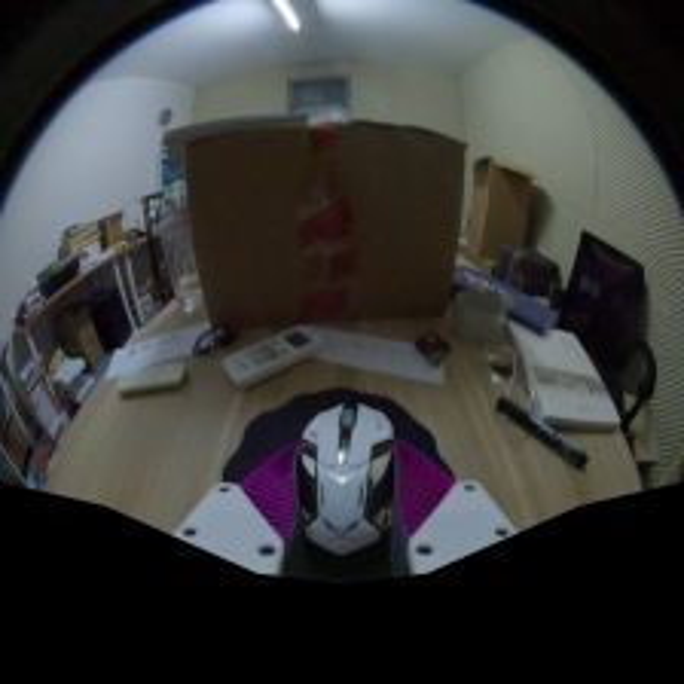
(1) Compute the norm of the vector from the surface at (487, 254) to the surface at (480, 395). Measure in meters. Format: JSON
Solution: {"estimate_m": 1.894}
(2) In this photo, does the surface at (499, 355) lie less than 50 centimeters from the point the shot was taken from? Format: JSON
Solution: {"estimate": true}
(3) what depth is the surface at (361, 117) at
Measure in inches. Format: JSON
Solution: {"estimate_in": 98.3}
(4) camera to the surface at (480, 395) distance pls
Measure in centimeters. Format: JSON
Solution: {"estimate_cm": 28.9}
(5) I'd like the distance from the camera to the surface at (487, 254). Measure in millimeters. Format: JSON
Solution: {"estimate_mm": 1761}
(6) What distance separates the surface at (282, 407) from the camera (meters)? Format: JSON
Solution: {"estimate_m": 0.281}
